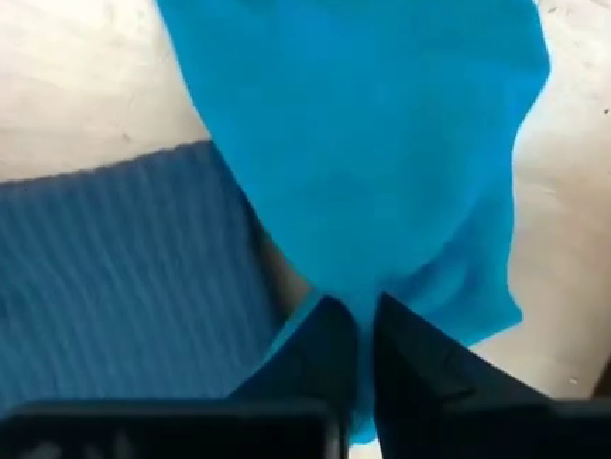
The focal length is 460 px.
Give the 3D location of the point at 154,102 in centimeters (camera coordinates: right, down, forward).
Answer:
(-3.8, -3.2, 11.3)

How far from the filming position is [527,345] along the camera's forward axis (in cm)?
14.2

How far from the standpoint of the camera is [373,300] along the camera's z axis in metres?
0.10

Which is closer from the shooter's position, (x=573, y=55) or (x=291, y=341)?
(x=291, y=341)

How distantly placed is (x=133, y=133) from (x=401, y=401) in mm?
88

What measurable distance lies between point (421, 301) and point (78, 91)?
0.10 m

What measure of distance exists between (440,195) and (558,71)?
5.5 cm

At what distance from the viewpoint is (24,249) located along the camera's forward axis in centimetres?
10.5

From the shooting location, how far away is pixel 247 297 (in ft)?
0.37

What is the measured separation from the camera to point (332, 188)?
0.10m

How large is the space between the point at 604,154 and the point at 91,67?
0.14 meters

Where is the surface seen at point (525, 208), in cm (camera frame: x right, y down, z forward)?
(6.4, -0.6, 13.1)

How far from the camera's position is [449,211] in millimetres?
103

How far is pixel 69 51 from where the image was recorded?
0.355ft

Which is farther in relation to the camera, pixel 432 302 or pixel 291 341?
pixel 432 302

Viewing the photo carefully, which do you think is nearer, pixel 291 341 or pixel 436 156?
pixel 291 341

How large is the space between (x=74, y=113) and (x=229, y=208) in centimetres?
4.6

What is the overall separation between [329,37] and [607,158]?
9.0 centimetres

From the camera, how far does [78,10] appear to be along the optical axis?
106mm

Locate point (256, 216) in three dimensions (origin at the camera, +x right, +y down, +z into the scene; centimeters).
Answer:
(-1.2, -0.3, 11.1)

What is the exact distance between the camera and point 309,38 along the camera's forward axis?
100mm
